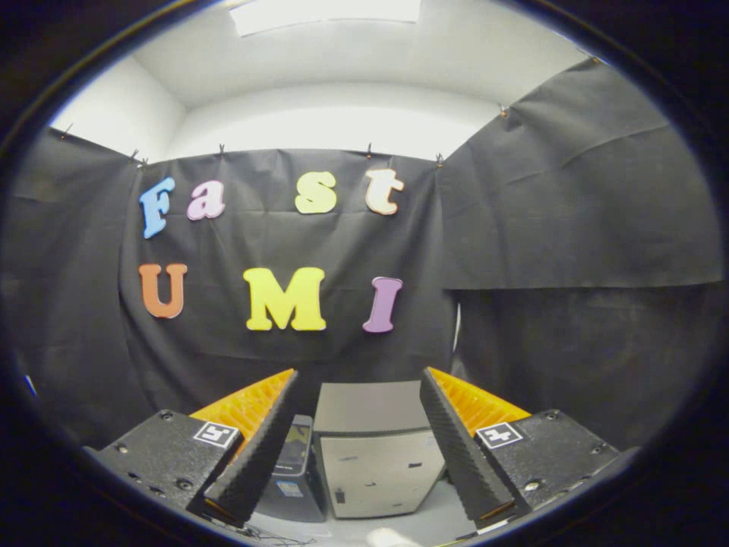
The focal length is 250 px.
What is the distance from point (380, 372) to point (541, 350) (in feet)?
2.274

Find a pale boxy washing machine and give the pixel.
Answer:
[377,470]

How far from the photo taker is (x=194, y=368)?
84.2 centimetres

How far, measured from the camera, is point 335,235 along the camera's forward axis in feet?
3.255

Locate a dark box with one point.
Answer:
(294, 470)

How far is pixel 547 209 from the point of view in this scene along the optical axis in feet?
1.648

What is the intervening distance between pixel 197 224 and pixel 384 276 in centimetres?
88.0

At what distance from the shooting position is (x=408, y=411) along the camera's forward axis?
0.587m

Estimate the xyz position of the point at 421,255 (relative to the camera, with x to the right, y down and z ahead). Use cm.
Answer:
(24.7, -9.0, 105.2)

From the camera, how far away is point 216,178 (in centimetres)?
90.1

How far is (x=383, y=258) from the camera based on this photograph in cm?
102.6

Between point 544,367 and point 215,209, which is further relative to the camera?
point 215,209

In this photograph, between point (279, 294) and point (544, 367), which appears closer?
point (544, 367)

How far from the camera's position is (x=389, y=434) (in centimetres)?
48.9

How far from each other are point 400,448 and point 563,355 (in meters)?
0.530

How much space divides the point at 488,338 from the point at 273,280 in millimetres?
879

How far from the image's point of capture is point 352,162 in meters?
1.024

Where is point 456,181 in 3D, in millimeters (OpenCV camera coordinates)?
(399, -460, 938)

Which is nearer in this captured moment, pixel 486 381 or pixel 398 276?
pixel 486 381
